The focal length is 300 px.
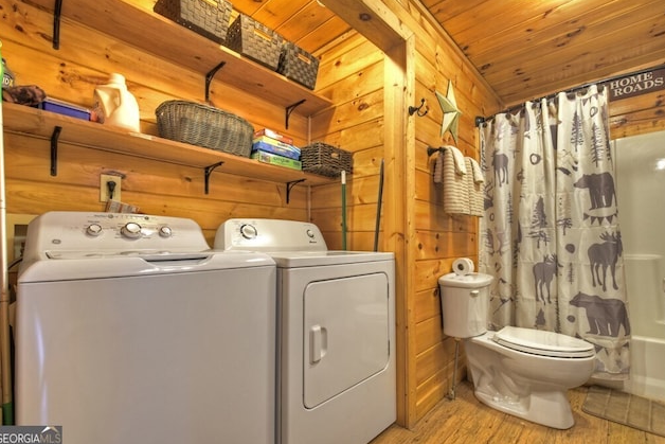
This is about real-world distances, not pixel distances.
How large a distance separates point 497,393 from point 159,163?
7.41 feet

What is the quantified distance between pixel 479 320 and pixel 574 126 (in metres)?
1.43

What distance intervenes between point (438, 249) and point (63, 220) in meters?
1.83

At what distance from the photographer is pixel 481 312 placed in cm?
185

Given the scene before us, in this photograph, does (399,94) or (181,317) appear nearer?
(181,317)

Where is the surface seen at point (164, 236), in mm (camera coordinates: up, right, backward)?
(-61, -697, -1260)

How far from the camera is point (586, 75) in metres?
2.31

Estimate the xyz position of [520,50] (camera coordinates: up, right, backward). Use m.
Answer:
(1.18, 1.29, -2.08)

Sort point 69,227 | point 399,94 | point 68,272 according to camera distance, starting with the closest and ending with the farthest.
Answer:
point 68,272, point 69,227, point 399,94

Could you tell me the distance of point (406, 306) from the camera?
1.58m

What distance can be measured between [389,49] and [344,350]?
5.18 ft

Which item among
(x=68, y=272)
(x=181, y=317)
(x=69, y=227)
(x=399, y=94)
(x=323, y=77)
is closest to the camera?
(x=68, y=272)

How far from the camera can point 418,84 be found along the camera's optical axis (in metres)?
1.78

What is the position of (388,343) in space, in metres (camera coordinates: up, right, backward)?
(-0.62, 0.28, -1.53)

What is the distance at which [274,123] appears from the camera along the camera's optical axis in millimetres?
1907

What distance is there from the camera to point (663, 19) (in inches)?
70.1

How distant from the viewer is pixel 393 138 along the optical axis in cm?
165

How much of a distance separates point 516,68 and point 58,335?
293cm

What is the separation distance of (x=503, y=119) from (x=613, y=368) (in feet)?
5.79

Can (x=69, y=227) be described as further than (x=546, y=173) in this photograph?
No

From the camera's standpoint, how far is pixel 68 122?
1015mm

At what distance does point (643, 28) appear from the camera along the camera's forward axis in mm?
1849

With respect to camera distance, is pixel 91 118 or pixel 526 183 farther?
pixel 526 183
